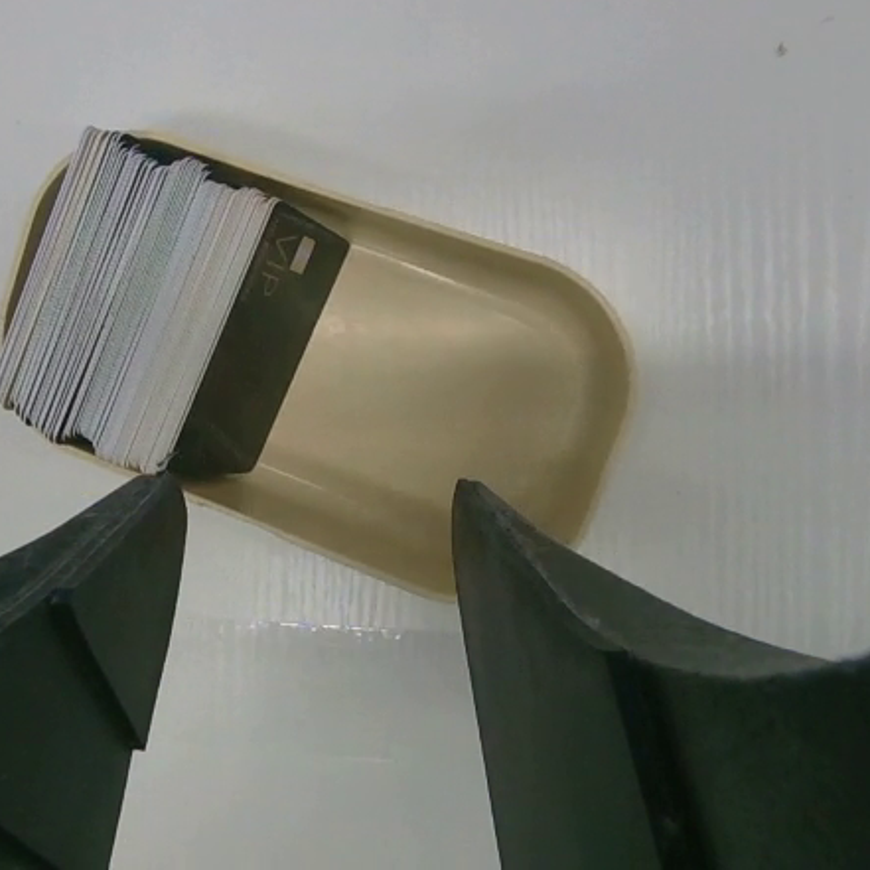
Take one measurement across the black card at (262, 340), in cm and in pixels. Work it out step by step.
Actual size: about 8.2 cm
Endpoints: (203, 480), (313, 222)
Size in the image = sqrt((313 - 203)^2 + (480 - 222)^2) = 280 px
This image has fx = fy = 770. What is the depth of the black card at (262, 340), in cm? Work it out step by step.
Distance from the camera = focal length * actual size / size in the image = 770 * 8.2 / 280 = 22.5 cm
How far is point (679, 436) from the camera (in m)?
0.249
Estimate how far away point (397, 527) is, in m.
0.256
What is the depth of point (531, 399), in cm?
24.7
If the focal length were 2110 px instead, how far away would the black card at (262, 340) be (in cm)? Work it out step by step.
Distance from the camera = focal length * actual size / size in the image = 2110 * 8.2 / 280 = 61.8 cm
